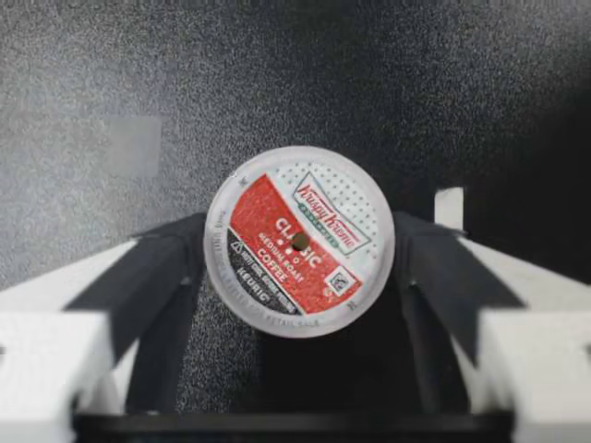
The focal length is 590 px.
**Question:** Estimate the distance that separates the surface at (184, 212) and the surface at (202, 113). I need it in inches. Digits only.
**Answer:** 1.3

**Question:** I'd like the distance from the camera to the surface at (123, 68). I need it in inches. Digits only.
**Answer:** 7.9

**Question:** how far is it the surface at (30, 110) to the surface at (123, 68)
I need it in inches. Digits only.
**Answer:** 1.4

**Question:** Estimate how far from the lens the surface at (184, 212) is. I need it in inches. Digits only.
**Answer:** 7.7

